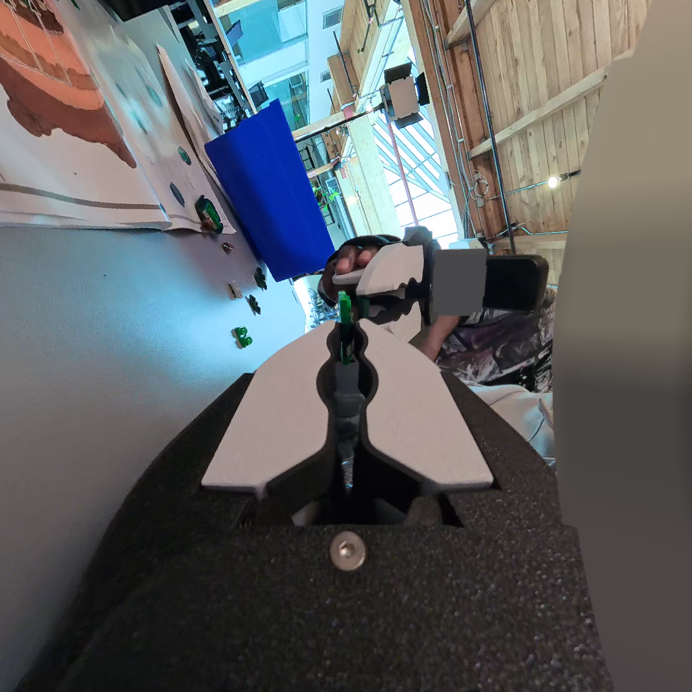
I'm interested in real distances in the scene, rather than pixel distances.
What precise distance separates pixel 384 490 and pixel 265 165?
16.18 inches

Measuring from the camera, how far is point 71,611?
6.6 centimetres

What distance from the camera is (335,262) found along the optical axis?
0.741 ft

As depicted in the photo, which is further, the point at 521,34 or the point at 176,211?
the point at 521,34

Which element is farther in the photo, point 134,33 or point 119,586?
point 134,33

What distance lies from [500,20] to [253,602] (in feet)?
15.221

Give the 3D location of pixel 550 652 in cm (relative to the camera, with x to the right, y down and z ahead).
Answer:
(2.7, 4.0, 3.9)

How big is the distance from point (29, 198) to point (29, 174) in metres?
0.011

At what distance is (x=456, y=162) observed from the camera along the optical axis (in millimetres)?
3842

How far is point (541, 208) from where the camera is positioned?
131.09 inches

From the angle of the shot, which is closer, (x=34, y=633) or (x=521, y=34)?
(x=34, y=633)

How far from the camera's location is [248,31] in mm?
4424

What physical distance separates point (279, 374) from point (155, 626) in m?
0.061

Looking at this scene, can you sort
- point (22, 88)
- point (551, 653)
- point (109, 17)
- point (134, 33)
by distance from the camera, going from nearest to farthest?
point (551, 653)
point (22, 88)
point (109, 17)
point (134, 33)

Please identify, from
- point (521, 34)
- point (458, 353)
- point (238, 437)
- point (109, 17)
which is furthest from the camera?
point (521, 34)

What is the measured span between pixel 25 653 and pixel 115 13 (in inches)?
16.58

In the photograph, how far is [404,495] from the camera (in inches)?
2.71

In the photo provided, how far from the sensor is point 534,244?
345.8cm

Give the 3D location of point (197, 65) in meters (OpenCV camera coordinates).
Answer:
(-1.449, -2.740, 2.914)

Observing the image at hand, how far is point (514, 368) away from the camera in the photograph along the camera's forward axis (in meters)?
0.913

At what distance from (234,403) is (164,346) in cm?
7.4

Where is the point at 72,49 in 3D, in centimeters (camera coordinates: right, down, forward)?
(-11.9, -12.9, 13.0)

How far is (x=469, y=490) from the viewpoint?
2.47 inches
